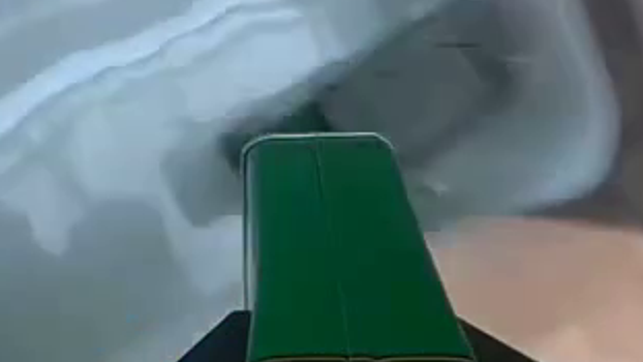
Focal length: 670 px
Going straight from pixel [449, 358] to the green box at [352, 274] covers 0.8 inches.
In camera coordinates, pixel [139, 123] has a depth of 8.8 inches.
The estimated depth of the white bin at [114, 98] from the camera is 8.7 inches.
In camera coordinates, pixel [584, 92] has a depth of 8.2 inches.
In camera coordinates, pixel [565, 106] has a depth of 8.5 inches.
